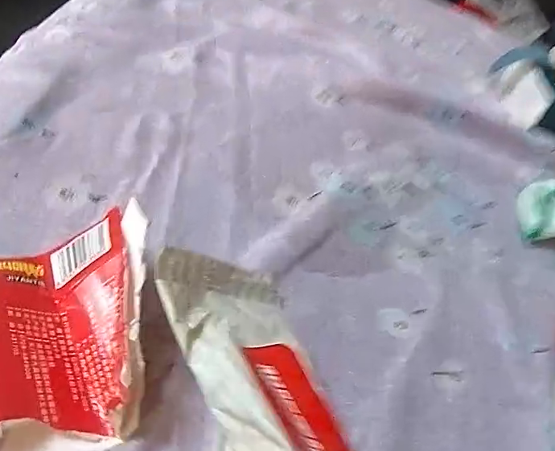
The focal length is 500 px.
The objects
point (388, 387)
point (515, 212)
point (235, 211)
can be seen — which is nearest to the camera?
point (388, 387)

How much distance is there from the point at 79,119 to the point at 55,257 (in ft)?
0.325

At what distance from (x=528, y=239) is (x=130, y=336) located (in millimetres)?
246

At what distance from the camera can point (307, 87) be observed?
0.327 m

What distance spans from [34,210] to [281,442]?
0.514 feet

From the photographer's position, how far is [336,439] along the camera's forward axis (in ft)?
0.489

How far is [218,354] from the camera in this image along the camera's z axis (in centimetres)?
14.1

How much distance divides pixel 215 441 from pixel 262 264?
8.3 centimetres

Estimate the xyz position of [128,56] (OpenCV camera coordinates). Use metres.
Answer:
(-0.099, -0.116, 0.306)

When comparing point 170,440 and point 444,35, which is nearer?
point 170,440

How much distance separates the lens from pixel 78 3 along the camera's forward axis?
351 millimetres

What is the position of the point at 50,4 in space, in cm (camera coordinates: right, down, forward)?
(-58.0, -59.4, 108.5)

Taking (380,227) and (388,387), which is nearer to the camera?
(388,387)

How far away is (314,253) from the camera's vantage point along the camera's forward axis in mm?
229

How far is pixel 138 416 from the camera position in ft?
0.477

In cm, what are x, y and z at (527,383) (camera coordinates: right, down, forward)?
(12.1, 7.3, 20.9)

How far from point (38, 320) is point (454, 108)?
1.030 feet

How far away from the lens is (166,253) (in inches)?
5.90

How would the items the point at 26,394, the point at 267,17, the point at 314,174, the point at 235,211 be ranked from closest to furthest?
the point at 26,394 < the point at 235,211 < the point at 314,174 < the point at 267,17

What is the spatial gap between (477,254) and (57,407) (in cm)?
22.2

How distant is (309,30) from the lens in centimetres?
39.0

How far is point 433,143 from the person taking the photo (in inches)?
12.68

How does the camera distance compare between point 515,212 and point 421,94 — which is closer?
point 515,212
